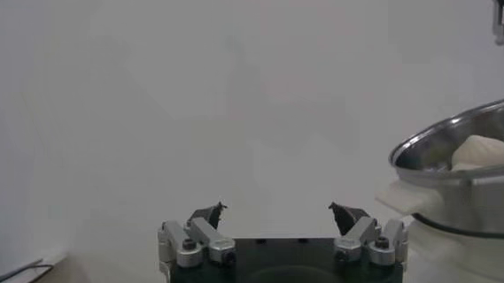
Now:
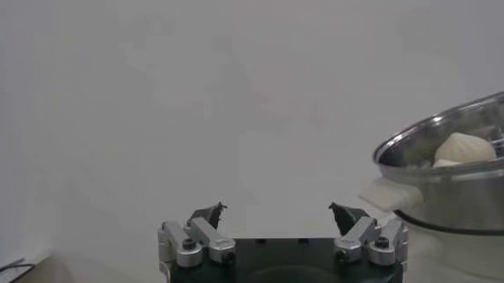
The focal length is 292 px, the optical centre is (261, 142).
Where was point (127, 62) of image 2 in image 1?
[142, 66]
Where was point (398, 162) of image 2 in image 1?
[414, 164]
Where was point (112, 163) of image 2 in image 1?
[126, 165]
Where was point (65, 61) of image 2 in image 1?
[81, 66]
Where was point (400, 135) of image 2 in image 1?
[417, 137]
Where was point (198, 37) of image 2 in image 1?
[211, 41]
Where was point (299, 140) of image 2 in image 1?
[312, 142]
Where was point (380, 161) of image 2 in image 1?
[396, 163]
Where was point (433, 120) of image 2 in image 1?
[451, 122]
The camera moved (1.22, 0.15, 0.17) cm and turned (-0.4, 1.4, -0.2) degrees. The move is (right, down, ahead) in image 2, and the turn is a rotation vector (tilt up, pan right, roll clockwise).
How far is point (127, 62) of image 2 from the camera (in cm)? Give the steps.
Match in image 1: (142, 66)
Lens distortion: small
Corrected for the turn = (142, 66) rotated by (0.4, -1.4, 0.2) degrees = (134, 63)
Parallax in x = 134 - 127 = 7 px, too small to triangulate
Estimated depth ≈ 62.3 cm
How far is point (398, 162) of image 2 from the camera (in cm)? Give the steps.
Match in image 1: (414, 164)
Lens distortion: small
Corrected for the turn = (414, 164) rotated by (0.4, -1.4, 0.2) degrees = (405, 162)
Parallax in x = 405 - 398 = 7 px, too small to triangulate
Estimated depth ≈ 44.8 cm
